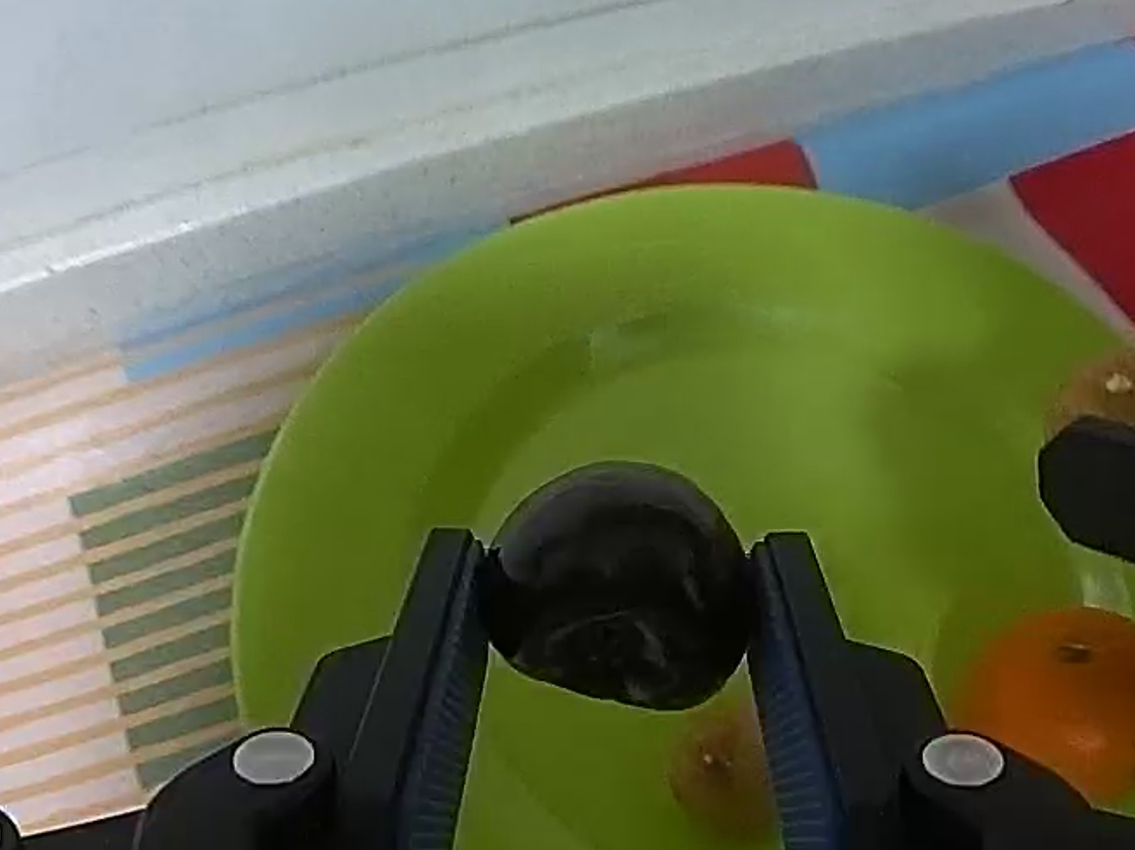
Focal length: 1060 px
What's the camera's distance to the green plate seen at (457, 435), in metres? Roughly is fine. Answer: 0.23 m
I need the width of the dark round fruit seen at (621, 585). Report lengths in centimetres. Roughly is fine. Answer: 3 cm
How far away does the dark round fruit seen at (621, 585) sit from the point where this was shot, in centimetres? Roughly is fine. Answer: 11 cm
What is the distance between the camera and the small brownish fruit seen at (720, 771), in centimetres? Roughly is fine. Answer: 17 cm
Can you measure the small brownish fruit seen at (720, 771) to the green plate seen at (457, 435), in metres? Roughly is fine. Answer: 0.10 m
